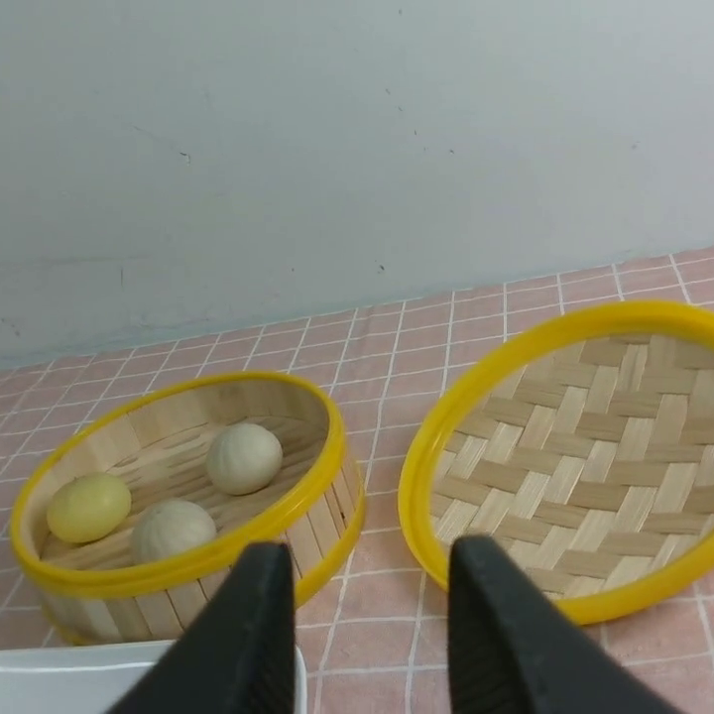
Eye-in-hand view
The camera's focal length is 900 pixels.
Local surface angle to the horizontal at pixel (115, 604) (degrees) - 90 deg
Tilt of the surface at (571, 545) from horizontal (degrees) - 10 deg
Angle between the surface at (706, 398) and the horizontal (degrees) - 30 deg
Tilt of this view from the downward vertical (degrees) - 64 deg
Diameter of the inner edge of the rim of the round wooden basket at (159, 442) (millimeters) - 219 millimetres
